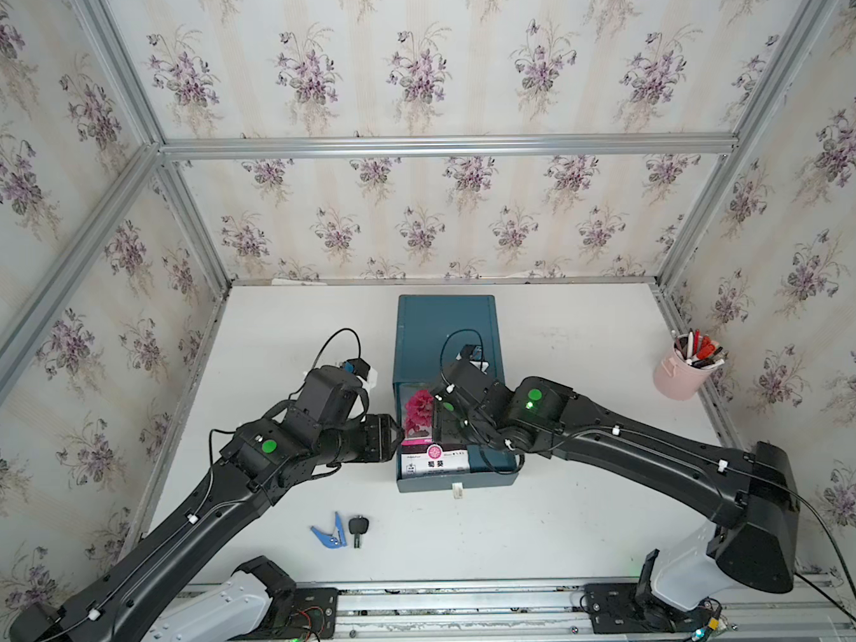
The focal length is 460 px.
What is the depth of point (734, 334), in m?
1.043
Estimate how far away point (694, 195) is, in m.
1.074
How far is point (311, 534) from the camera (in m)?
0.813
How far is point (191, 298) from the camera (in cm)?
112.5
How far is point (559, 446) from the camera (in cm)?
50.0
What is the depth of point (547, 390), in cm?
53.4
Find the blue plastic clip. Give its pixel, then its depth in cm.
(337, 539), 80.1 cm
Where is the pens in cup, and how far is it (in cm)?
(698, 352), 96.5 cm
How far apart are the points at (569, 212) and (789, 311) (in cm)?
48.8
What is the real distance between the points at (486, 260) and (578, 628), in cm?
82.1
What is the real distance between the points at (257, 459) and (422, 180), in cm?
75.2
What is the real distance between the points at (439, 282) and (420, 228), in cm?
16.8
